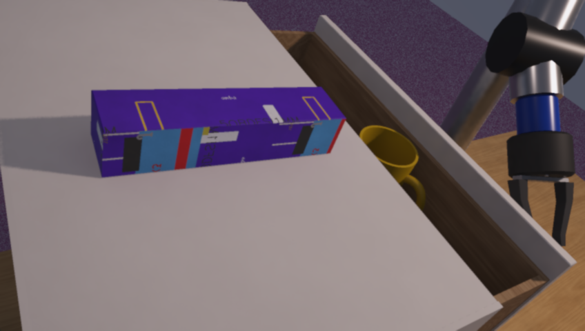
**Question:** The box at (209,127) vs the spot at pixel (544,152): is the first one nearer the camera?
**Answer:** Yes

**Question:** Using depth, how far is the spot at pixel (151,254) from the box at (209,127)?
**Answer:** That's roughly 9.8 centimeters.

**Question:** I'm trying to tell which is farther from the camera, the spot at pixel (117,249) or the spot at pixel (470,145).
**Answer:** It's the spot at pixel (470,145).

